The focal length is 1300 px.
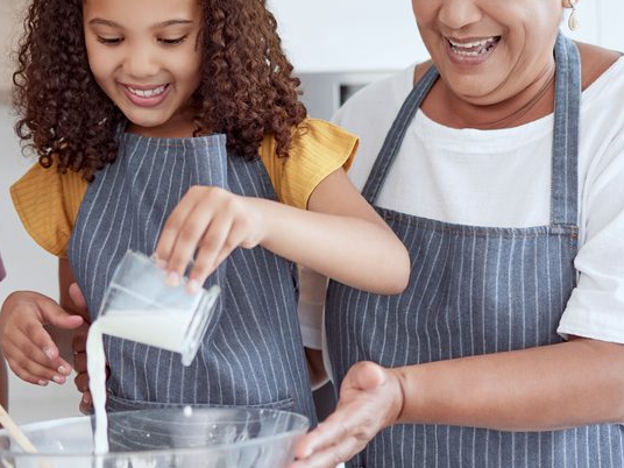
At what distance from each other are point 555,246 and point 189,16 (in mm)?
455

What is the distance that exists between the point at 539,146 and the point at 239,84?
1.11 ft

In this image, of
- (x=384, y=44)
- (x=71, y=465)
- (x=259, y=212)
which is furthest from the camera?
(x=384, y=44)

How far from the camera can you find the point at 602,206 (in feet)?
4.45

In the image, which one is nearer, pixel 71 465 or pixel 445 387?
pixel 71 465

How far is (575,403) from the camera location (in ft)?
4.14

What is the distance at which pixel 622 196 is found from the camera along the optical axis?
134 centimetres

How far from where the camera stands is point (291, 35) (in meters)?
2.60

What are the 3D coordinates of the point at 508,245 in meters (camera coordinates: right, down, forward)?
(0.21, 0.01, 1.39)

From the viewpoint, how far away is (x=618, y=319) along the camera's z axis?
127cm

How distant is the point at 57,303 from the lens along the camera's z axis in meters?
1.41

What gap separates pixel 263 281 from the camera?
1453mm

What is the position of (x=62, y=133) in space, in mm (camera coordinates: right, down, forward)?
(-277, -112, 1451)

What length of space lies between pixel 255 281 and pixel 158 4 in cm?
32

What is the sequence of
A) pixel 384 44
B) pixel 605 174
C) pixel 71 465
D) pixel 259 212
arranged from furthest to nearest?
pixel 384 44, pixel 605 174, pixel 259 212, pixel 71 465

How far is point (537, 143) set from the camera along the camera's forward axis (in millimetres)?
1432

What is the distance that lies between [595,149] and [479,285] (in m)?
0.19

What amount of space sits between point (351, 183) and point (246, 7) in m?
0.22

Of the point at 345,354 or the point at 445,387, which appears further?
the point at 345,354

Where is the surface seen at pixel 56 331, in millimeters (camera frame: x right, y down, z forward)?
(-304, 116, 1549)

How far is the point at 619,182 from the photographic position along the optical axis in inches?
53.2

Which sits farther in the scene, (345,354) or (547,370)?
(345,354)

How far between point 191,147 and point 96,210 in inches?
5.6
